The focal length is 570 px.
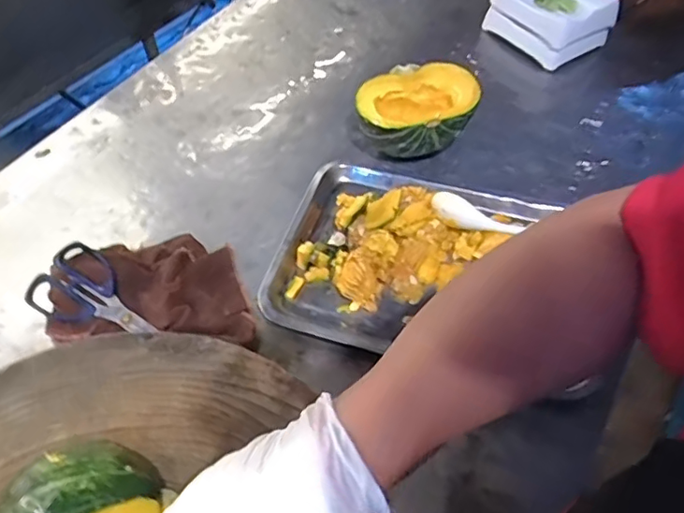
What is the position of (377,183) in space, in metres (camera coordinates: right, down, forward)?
(0.044, -0.091, 0.718)

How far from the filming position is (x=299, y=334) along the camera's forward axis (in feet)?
1.948

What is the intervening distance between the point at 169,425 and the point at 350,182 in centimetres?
39.0

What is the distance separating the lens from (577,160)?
756 mm

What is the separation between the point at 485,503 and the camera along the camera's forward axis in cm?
50.1

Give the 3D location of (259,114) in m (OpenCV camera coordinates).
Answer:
(-0.117, -0.201, 0.804)

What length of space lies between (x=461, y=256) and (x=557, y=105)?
0.333 metres

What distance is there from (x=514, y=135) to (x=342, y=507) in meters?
0.647

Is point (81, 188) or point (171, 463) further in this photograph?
point (81, 188)

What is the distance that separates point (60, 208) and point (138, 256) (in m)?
0.166

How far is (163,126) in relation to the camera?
2.578ft

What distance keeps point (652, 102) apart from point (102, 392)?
30.66 inches

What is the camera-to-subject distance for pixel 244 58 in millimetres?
888

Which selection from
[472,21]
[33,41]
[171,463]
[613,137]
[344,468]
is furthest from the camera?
[33,41]

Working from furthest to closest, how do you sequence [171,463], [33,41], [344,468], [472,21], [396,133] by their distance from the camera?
[33,41] > [472,21] > [396,133] > [171,463] > [344,468]

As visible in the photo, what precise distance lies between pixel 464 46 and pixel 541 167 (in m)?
0.243

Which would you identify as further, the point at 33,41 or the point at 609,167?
the point at 33,41

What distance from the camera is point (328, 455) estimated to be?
248mm

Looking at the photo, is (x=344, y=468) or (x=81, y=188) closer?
(x=344, y=468)

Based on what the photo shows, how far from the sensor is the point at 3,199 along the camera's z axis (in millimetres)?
722

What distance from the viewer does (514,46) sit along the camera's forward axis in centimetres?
85.1

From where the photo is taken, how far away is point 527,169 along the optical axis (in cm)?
74.0

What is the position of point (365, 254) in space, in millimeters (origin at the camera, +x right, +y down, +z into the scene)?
(25, -3, 623)
